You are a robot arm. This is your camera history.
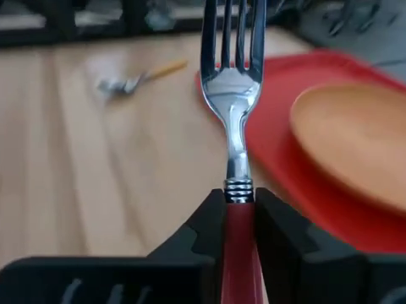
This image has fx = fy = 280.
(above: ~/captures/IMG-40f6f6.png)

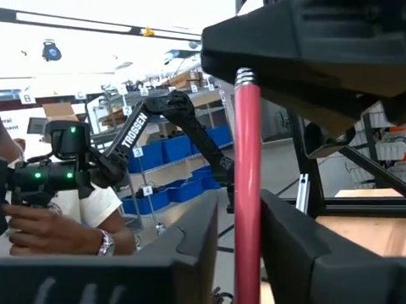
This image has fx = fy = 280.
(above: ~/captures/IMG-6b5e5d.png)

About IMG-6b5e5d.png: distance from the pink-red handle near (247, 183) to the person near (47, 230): 409 mm
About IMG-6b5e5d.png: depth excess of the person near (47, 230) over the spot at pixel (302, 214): 323 mm
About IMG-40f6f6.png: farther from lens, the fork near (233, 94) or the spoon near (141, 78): the spoon
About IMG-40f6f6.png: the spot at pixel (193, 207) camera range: 267 mm
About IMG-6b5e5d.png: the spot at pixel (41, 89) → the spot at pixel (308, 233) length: 4087 mm
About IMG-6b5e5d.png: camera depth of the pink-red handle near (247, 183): 91 mm
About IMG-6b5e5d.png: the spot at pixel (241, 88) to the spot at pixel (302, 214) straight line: 50 mm
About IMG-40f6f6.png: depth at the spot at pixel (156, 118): 373 mm
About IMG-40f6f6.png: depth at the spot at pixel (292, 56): 528 mm
